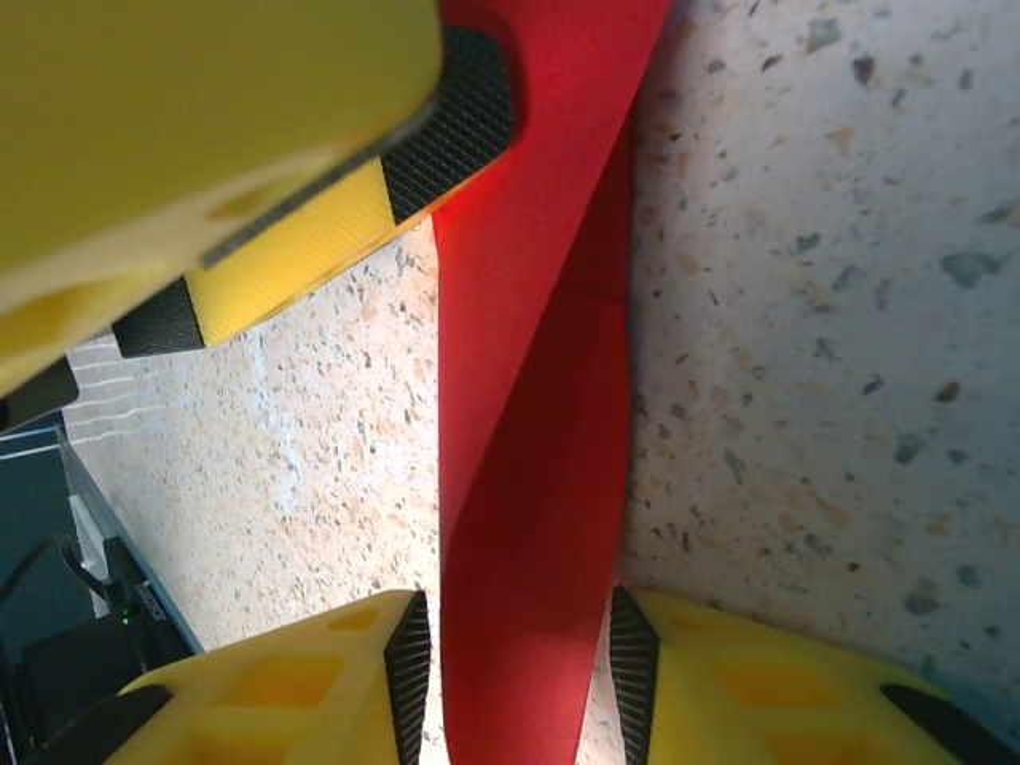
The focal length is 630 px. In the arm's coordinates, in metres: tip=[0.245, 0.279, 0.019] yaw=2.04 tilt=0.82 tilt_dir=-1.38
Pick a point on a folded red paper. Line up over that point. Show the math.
Folded red paper: at (526, 399)
Where the gripper would land: (542, 608)
Error right in the picture ≈ -0.004 m
Error up in the picture ≈ 0.032 m
Picture right, in the arm's axes = (cos(yaw), sin(yaw)) = (cos(2.04), sin(2.04)) = (-0.452, 0.892)
Picture up, in the arm's axes = (-sin(yaw), cos(yaw)) = (-0.892, -0.452)
Move = error right × picture right + error up × picture up = -0.004 × (-0.452, 0.892) + 0.032 × (-0.892, -0.452) = (-0.027, -0.018) m
Target = tip + move = (0.245, 0.279) + (-0.027, -0.018) = (0.218, 0.261) m
Distance to move = √((-0.027)² + (-0.018)²) = 0.032 m
Lined up before moving (within 0.02 m)? 0.032 ≥ 0.02, so no
